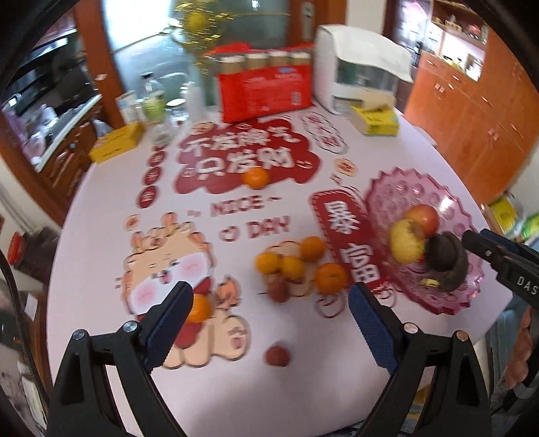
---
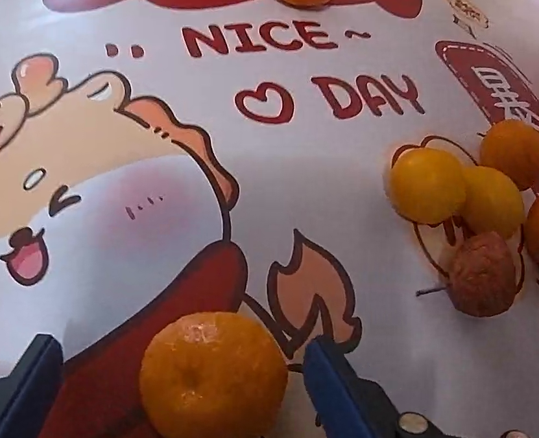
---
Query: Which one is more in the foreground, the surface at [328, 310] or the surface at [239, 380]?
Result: The surface at [239, 380].
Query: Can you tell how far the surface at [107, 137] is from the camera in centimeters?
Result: 16 cm.
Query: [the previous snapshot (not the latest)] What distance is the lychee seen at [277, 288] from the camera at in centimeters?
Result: 26 cm.
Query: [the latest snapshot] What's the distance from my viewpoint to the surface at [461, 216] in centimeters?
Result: 18 cm.
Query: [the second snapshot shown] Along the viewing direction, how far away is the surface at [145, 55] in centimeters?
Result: 20 cm.
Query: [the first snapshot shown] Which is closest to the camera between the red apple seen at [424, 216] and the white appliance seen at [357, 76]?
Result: The red apple.
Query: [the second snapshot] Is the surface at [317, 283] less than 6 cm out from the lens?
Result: No.
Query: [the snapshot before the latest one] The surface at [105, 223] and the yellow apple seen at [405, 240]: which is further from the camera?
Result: The surface at [105, 223].
